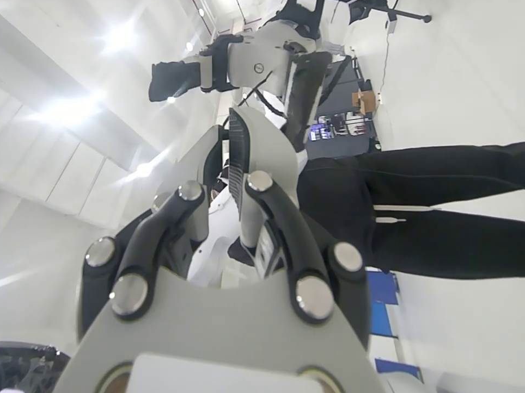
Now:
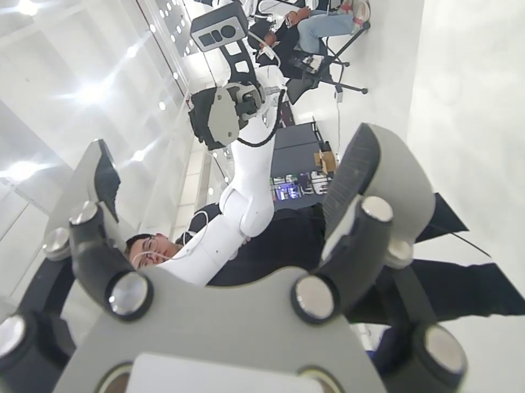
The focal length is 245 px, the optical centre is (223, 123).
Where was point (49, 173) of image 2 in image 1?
[94, 115]
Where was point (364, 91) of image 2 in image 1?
[427, 18]
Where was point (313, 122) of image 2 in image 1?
[353, 58]
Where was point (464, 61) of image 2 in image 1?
out of view
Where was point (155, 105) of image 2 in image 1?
[182, 45]
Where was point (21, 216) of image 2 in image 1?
[76, 153]
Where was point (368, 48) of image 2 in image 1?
out of view
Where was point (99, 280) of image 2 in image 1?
on the gripper
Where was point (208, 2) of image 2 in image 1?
out of view
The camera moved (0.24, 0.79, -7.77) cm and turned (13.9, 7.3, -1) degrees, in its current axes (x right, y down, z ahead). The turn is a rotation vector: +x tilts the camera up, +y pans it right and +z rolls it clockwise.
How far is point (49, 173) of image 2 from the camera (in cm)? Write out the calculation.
Match in image 1: (94, 115)
Lens distortion: small
Corrected for the turn = (94, 115) rotated by (-13.9, -7.3, 1) degrees = (47, 174)
Disparity in x = 47 - 49 = -2 px, too small to triangulate
Depth by eye ≈ 359.8 cm
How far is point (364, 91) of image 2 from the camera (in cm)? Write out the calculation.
Match in image 1: (427, 18)
Lens distortion: small
Corrected for the turn = (427, 18) rotated by (-13.9, -7.3, 1) degrees = (369, 91)
Disparity in x = 369 - 364 = 5 px, too small to triangulate
Depth by eye ≈ 241.3 cm
